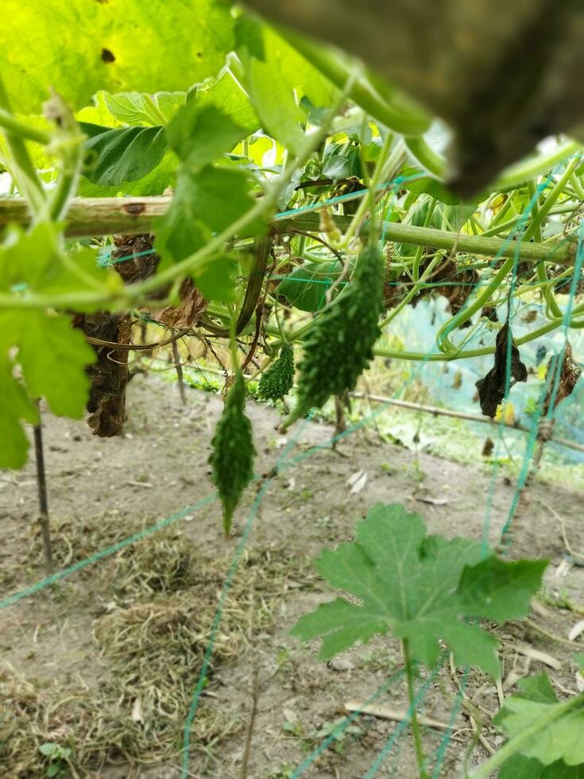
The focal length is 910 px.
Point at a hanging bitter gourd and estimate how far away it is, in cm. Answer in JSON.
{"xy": [342, 338], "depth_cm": 63.1}
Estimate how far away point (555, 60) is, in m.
0.414
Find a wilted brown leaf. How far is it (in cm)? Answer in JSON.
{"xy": [500, 373], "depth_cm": 108.7}
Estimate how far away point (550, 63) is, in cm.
41.5
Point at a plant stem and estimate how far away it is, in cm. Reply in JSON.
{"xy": [247, 217], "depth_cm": 56.3}
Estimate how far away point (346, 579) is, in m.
0.899
